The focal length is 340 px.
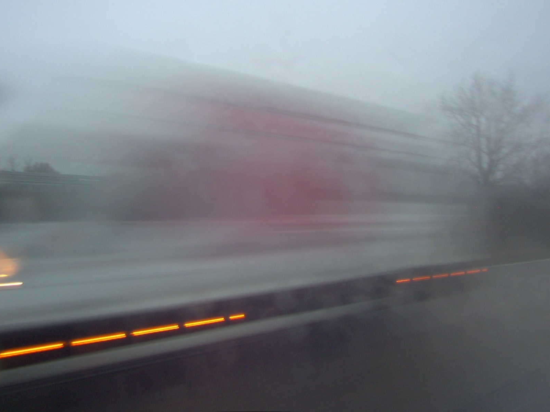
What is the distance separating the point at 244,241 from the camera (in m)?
2.82

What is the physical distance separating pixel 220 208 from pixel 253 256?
510 millimetres

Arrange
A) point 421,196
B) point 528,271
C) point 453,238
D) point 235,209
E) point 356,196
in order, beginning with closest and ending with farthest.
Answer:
point 235,209, point 356,196, point 421,196, point 453,238, point 528,271

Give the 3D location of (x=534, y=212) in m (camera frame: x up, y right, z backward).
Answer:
(-0.42, 17.67, -24.03)

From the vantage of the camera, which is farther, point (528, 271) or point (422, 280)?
point (528, 271)

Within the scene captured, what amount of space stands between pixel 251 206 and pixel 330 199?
106 centimetres

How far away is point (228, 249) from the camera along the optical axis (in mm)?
2823

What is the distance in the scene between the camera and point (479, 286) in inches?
192

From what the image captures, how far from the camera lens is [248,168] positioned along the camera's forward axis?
9.90 ft

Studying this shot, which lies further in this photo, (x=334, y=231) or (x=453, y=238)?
(x=453, y=238)

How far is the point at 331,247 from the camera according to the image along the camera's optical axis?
3397 millimetres

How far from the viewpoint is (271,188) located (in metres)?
3.83

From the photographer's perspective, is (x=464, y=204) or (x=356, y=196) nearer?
(x=356, y=196)

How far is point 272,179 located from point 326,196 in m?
0.79

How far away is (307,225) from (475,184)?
307cm

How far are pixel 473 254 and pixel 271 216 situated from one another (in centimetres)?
324

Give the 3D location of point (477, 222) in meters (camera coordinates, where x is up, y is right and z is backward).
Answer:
(-0.23, 2.83, -4.89)

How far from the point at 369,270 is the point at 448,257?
57.9 inches

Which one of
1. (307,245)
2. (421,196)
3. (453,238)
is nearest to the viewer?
(307,245)

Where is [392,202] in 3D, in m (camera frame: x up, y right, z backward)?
(0.04, 1.33, -3.91)

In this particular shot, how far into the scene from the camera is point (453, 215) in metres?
4.59

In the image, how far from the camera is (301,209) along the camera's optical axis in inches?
129

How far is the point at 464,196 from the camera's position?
4.72 metres
